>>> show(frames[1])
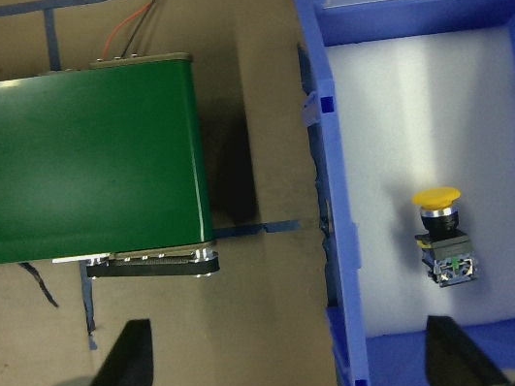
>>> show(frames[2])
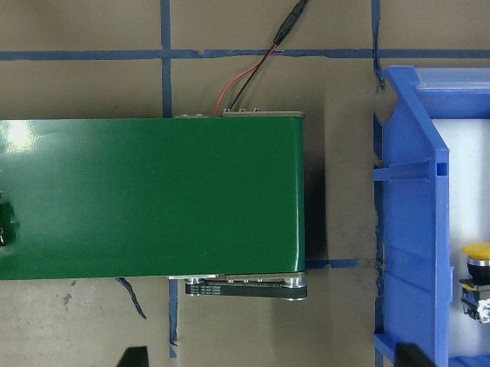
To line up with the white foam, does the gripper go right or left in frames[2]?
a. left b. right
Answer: b.
